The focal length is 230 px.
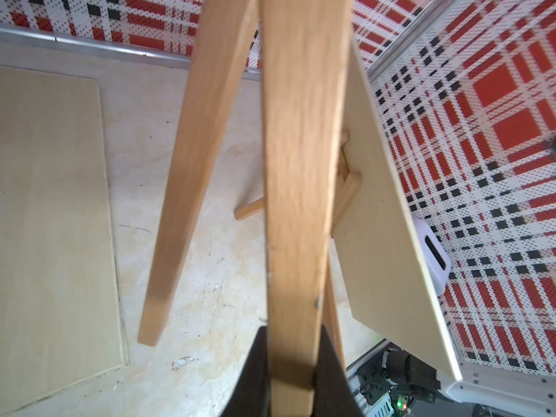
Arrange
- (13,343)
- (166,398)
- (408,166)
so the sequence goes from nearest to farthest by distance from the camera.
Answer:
(13,343) → (166,398) → (408,166)

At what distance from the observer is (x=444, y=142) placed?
656mm

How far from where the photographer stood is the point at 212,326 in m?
0.422

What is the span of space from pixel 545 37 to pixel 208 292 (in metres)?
0.847

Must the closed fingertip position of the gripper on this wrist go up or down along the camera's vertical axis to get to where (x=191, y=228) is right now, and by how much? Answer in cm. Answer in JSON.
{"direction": "up", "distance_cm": 4.1}

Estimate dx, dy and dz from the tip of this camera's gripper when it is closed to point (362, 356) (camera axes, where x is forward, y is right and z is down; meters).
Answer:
(0.448, 0.195, 0.275)

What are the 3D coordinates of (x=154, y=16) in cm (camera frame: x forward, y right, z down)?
(49.4, -25.4, -37.1)

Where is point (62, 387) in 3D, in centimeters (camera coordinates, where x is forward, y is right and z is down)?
(31.9, -27.7, 21.7)

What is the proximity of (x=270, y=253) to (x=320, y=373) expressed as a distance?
42mm

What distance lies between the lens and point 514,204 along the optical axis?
54.5 centimetres

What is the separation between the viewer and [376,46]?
2.338 feet

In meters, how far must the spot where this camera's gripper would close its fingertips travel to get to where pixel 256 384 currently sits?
0.032

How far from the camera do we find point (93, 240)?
38.0 centimetres

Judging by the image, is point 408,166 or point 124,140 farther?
point 408,166

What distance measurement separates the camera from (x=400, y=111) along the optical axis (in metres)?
0.752

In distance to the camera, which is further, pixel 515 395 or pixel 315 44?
pixel 515 395

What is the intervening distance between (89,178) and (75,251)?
0.112 meters

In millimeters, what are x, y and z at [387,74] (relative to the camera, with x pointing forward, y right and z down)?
(774, 373, -427)

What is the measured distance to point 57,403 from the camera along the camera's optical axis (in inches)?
12.51

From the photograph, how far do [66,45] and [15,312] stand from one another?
0.440m

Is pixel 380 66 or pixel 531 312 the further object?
pixel 380 66

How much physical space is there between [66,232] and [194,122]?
1.345 ft

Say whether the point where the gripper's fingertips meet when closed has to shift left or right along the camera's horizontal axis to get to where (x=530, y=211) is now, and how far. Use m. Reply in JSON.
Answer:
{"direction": "right", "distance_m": 0.593}

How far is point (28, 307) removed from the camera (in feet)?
1.076

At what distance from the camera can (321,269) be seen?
0.172ft

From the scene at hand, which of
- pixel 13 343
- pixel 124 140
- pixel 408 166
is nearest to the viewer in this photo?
pixel 13 343

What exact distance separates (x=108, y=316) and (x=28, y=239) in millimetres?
148
